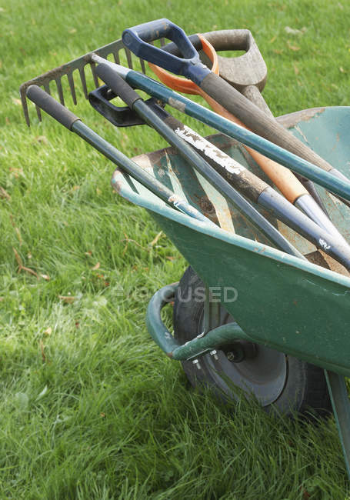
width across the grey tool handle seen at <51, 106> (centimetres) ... 2.8
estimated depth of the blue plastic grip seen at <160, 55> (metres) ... 1.566
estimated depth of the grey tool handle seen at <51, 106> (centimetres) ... 158.3
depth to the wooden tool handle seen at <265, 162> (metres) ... 1.602
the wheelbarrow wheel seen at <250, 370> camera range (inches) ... 69.3
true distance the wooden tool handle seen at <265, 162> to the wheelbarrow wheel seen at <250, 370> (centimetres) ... 44.7
